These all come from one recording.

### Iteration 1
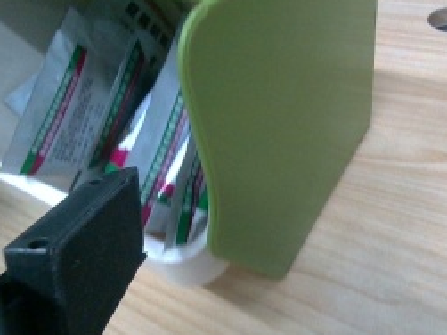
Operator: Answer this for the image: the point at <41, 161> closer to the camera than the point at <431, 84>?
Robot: Yes
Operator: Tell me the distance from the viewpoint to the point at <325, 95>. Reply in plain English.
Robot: 15.8 centimeters from the camera.

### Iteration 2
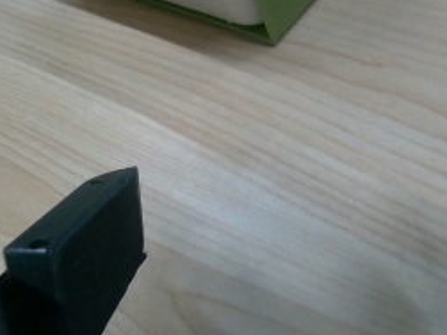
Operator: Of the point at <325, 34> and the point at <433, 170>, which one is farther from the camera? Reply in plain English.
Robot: The point at <325, 34> sits farther back.
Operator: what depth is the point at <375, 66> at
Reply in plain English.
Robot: Estimated at 16.8 centimeters.
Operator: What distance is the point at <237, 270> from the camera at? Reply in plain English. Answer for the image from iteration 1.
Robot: Roughly 18.5 centimeters.
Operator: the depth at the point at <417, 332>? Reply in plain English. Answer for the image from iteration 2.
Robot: Depth: 10.2 centimeters.
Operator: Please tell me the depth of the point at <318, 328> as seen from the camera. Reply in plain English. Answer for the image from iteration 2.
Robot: Roughly 10.6 centimeters from the viewpoint.
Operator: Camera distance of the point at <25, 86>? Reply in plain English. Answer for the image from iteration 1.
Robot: 18.6 centimeters or so.
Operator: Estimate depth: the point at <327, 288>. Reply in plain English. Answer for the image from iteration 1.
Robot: Depth: 16.7 centimeters.
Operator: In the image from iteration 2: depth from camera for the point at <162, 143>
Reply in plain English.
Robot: It's about 15.4 centimeters away.
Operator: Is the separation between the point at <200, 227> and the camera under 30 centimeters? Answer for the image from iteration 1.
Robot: Yes
